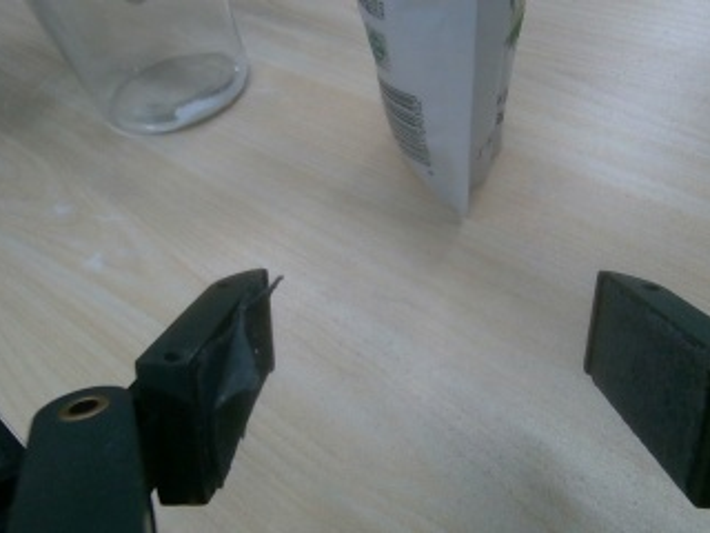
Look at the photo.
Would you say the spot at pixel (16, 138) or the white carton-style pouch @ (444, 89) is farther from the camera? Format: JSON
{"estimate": "spot at pixel (16, 138)"}

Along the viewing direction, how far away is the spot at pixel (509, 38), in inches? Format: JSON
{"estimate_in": 5.6}

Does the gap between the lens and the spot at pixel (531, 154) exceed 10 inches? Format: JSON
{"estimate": false}

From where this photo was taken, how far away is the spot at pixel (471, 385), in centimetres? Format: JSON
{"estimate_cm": 13.9}

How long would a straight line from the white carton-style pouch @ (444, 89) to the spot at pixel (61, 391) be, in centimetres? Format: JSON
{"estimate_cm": 15.8}

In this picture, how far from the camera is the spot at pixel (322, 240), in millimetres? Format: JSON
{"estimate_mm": 185}

